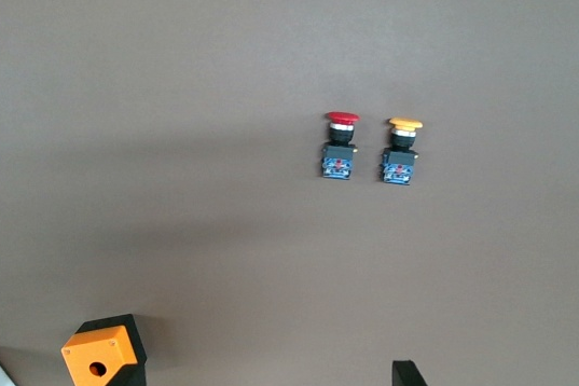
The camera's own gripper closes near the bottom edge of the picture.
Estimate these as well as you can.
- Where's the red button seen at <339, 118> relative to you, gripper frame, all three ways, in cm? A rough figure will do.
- 6 cm right, 14 cm up, 34 cm forward.
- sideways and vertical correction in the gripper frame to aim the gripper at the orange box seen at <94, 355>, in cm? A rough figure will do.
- 24 cm left, 16 cm down.
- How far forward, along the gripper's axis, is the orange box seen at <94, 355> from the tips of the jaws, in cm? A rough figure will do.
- About 35 cm.
